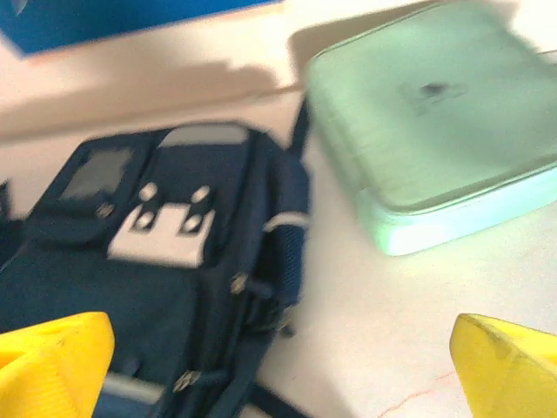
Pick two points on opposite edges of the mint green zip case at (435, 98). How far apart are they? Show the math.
Real size ≈ 26.9 cm
Endpoints: (403, 17), (487, 228)
Size in the image = √((487 - 403)² + (228 - 17)²) = 227 px
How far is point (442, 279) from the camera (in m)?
0.354
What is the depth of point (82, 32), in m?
0.479
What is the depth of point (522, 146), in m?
0.304
